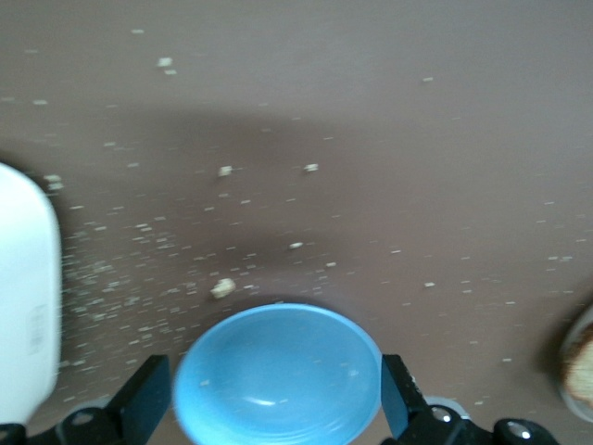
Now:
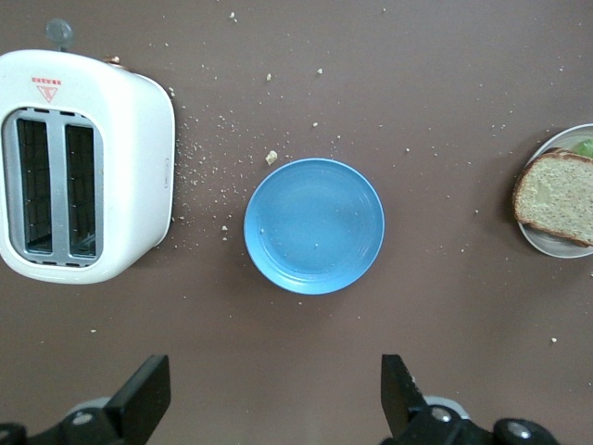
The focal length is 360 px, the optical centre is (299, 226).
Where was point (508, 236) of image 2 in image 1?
[540, 388]
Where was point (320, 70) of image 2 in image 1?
[311, 166]
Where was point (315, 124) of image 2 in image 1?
[296, 245]
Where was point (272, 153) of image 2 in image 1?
[226, 282]
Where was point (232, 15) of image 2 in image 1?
[163, 62]
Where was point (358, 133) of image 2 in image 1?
[360, 260]
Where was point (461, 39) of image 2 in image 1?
[537, 135]
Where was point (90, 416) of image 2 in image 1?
on the gripper
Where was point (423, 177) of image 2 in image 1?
[445, 319]
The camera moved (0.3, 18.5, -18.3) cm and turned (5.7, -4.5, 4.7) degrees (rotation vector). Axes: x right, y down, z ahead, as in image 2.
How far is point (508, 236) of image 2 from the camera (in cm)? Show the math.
Match in image 1: (540, 388)
Lens distortion: small
Without the rotation = (540, 388) rotated by (-5.7, 4.5, -4.7) degrees = (613, 421)
Disparity in y = 421 - 236 = 185 px
Pixels from centre = 421 - 226 = 195 px
Depth = (focal length * move down - pixels from centre * move ahead) / disparity = (360 * 18.5 - 195 * (-18.3)) / 185 = (6660 - (-3568.5)) / 185 = 10228.5 / 185 = 55.3 cm
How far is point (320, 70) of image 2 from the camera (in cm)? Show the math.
Match in image 1: (311, 166)
Lens distortion: small
Without the rotation = (311, 166) rotated by (-5.7, 4.5, -4.7) degrees = (336, 200)
Disparity in y = 200 - 70 = 130 px
Pixels from centre = 200 - 226 = -26 px
Depth = (focal length * move down - pixels from centre * move ahead) / disparity = (360 * 18.5 - (-26) * (-18.3)) / 130 = (6660 - 475.8) / 130 = 6184.2 / 130 = 47.6 cm
